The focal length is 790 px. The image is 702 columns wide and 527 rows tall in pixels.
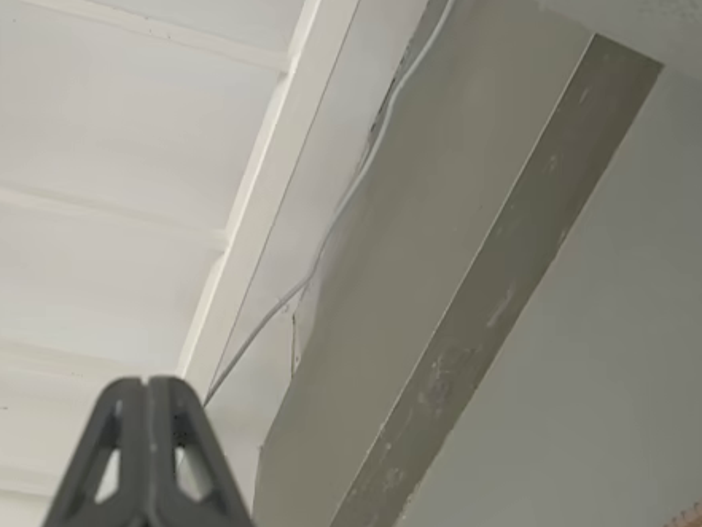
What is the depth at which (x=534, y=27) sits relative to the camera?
0.769 metres

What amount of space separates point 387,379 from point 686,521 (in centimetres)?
42.5

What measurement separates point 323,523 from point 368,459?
106 mm

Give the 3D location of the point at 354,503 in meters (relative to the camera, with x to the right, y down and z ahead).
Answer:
(0.006, 0.263, 0.864)

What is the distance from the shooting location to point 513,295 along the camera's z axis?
31.04 inches

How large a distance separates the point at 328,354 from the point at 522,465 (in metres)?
0.299

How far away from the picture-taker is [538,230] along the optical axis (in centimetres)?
76.3

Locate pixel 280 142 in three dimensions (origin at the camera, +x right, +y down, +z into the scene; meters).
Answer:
(-0.068, -0.118, 0.789)

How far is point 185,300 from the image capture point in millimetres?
1095

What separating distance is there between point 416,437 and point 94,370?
356 mm

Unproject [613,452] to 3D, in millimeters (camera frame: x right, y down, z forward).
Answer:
(198, 150, 670)

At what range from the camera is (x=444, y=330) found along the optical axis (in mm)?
789

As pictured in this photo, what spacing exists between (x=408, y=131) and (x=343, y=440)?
0.351 metres

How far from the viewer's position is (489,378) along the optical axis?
2.684ft

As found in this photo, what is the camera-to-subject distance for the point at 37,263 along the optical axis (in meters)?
1.010

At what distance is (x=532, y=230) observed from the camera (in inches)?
29.97

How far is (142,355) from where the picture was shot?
1057mm

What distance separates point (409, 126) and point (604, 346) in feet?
1.117
